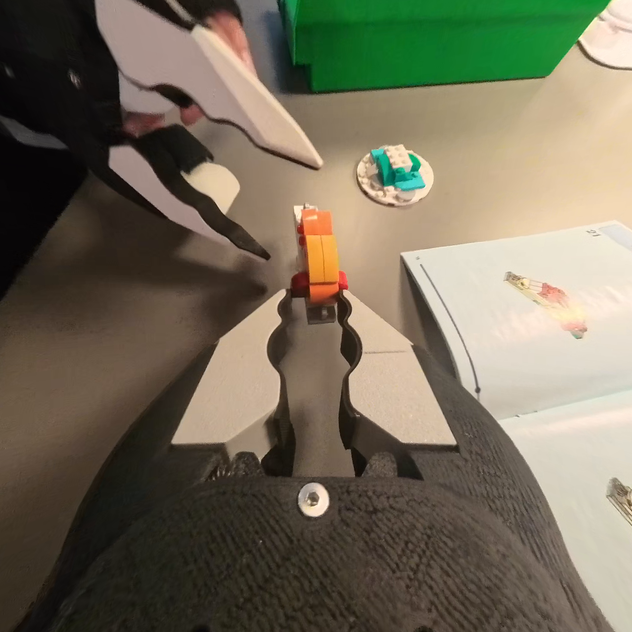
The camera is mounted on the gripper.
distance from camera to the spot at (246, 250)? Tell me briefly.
Depth: 162mm.
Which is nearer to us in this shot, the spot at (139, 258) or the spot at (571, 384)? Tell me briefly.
It looks like the spot at (571, 384) is nearer.
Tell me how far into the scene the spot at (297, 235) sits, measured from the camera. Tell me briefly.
The camera is 163mm from the spot at (297, 235).
